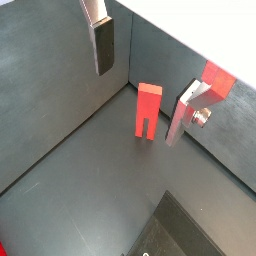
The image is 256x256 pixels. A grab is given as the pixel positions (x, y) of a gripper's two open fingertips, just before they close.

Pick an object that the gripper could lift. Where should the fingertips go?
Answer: [[134, 102], [162, 108]]

